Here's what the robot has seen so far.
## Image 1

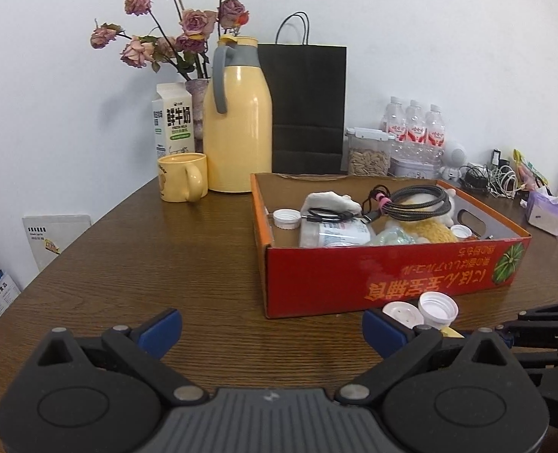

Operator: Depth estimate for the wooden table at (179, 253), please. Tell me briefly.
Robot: Looks like 0.335 m.
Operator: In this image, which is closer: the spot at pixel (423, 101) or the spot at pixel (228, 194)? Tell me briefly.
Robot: The spot at pixel (228, 194), by the look of it.
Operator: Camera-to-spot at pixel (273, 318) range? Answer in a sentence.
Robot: It's 0.237 m away.
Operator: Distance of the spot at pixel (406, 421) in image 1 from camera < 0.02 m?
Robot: nope
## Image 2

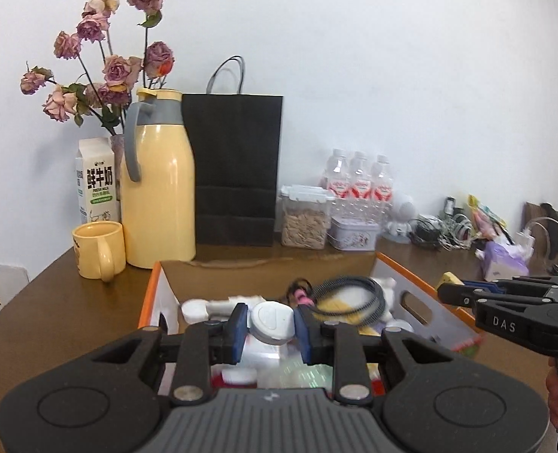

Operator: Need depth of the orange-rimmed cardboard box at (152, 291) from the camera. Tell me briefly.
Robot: 0.264 m.
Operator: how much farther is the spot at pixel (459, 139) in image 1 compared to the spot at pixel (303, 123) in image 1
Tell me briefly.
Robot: Around 0.095 m deeper.
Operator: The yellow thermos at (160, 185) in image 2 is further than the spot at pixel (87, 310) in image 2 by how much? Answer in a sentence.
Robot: It's 0.115 m farther away.
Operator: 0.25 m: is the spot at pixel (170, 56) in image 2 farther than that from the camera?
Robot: yep
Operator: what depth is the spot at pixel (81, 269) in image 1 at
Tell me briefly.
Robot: 0.290 m or so.
